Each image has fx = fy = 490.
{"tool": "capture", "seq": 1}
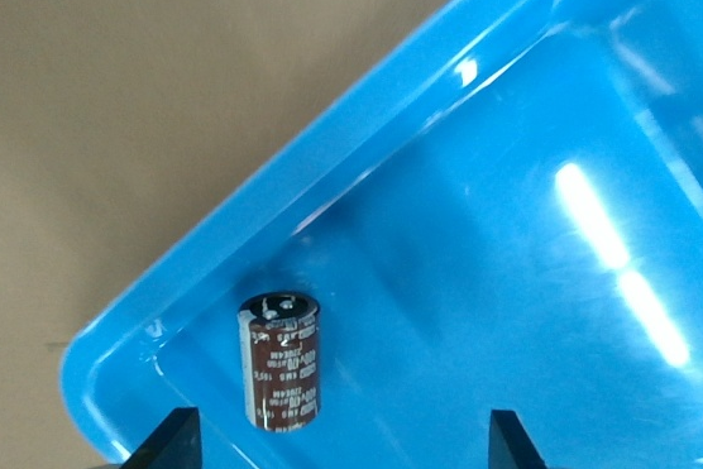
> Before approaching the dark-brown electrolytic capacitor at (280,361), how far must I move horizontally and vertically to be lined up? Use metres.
left by 0.024 m, up by 0.022 m
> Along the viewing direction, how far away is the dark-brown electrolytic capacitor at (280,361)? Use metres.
0.174 m
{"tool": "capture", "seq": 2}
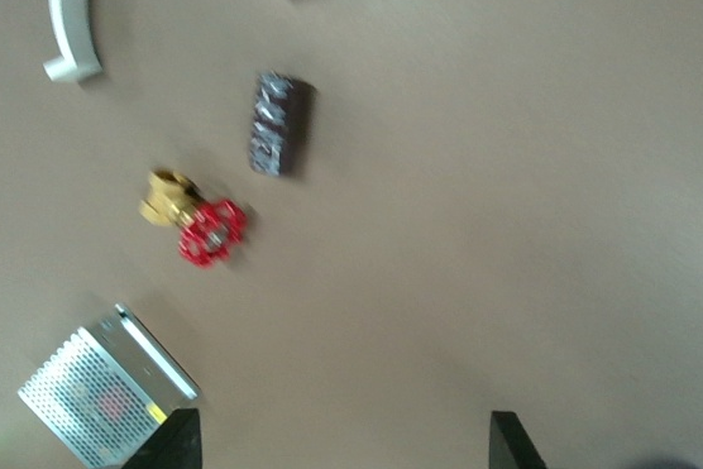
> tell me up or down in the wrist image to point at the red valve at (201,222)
up
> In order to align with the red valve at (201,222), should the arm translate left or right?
left
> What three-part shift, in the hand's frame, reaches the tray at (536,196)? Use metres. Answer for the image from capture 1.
right by 0.067 m, up by 0.081 m, forward by 0.016 m
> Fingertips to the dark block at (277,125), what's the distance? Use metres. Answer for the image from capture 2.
0.204 m
